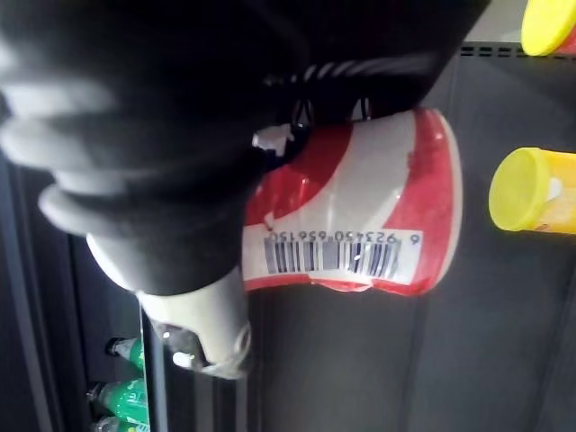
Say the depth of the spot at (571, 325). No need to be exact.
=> About 37 cm from the camera.
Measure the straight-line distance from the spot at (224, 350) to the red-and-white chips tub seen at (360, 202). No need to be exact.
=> About 6 cm.
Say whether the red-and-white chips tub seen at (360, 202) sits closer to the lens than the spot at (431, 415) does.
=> yes
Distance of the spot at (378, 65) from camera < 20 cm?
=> yes
